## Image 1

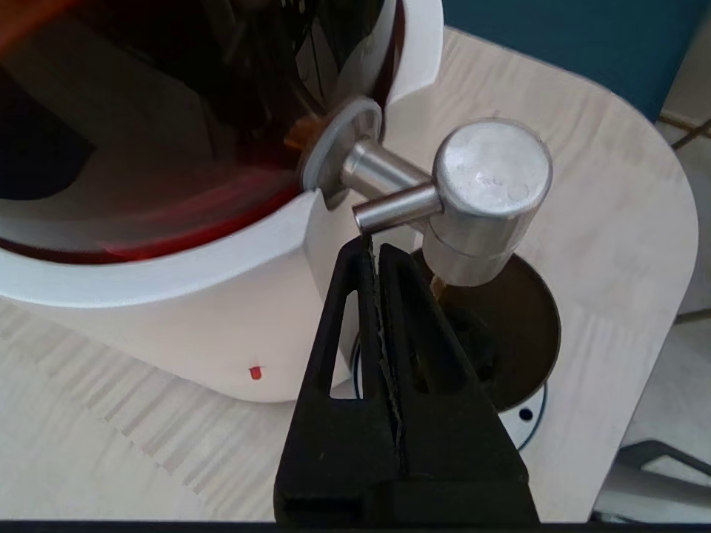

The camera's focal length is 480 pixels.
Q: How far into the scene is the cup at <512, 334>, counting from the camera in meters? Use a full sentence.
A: Along the camera's viewing axis, the cup at <512, 334> is 0.197 meters out.
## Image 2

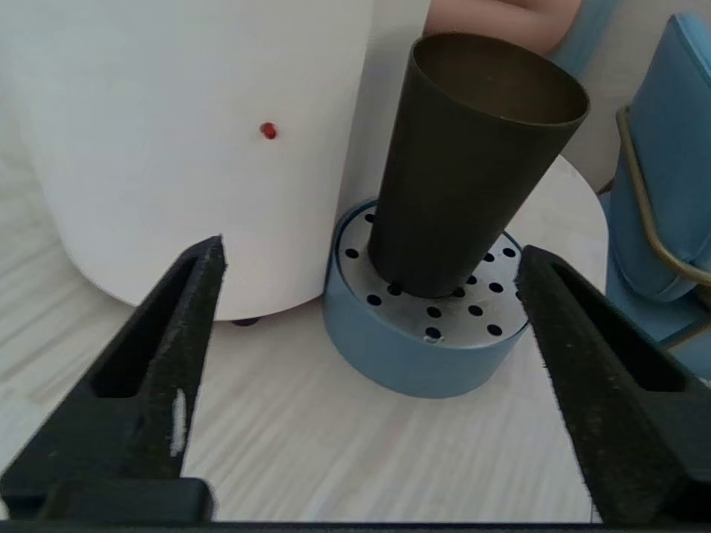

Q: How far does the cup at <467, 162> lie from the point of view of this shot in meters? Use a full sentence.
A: The camera's distance to the cup at <467, 162> comes out to 0.189 meters.
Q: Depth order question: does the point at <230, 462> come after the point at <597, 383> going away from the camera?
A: Yes
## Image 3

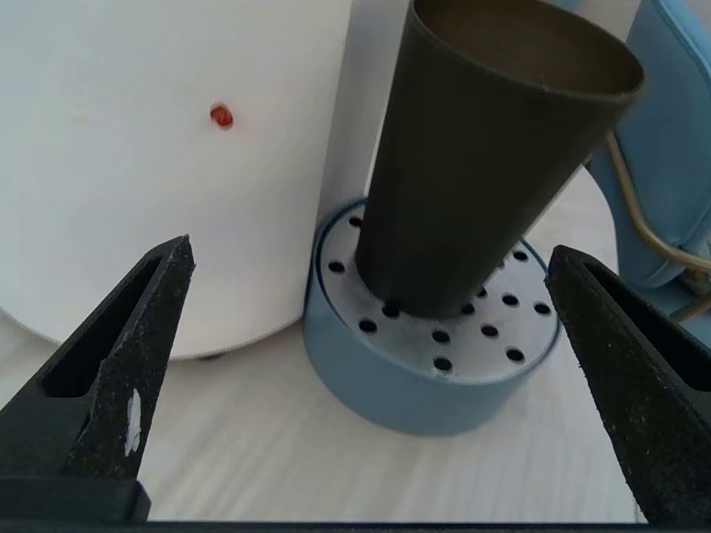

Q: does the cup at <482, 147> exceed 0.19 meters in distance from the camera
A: No
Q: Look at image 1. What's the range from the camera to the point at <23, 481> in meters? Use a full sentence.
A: Relative to the camera, the point at <23, 481> sits at a depth of 0.337 meters.
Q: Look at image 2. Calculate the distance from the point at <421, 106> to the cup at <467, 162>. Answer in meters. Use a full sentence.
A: Taking depth into account, the point at <421, 106> and the cup at <467, 162> are 0.028 meters apart.
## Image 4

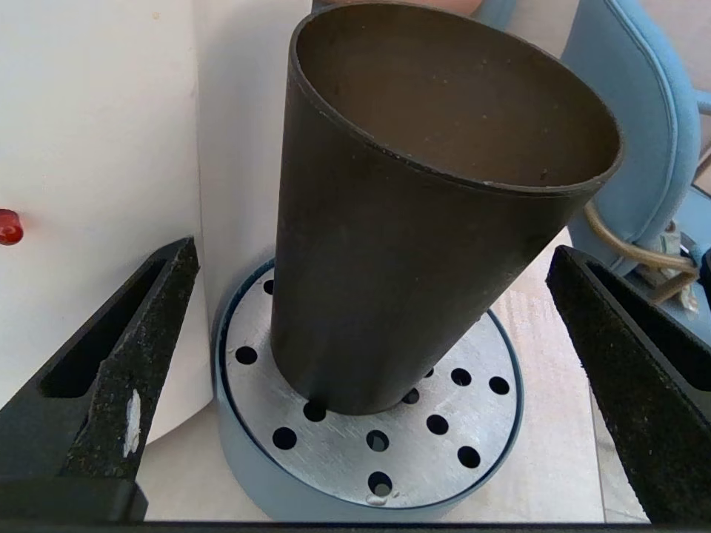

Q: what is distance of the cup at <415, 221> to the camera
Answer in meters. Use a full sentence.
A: In camera coordinates, the cup at <415, 221> has a depth of 0.091 meters.
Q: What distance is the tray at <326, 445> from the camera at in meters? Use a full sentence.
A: The tray at <326, 445> is at a depth of 0.156 meters.
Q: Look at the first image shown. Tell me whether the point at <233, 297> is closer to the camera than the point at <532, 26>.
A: Yes
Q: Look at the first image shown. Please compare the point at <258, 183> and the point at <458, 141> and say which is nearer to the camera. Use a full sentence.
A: Between the point at <258, 183> and the point at <458, 141>, the one closer to the camera is the point at <458, 141>.
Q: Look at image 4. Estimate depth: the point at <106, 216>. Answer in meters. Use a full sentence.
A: The point at <106, 216> has a depth from the camera of 0.097 meters.
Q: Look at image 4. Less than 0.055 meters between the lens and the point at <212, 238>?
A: No
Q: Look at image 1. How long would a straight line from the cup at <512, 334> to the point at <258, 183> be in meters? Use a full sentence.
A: The vector from the cup at <512, 334> to the point at <258, 183> has a length of 0.121 meters.
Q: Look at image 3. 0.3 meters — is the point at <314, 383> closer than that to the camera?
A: Yes
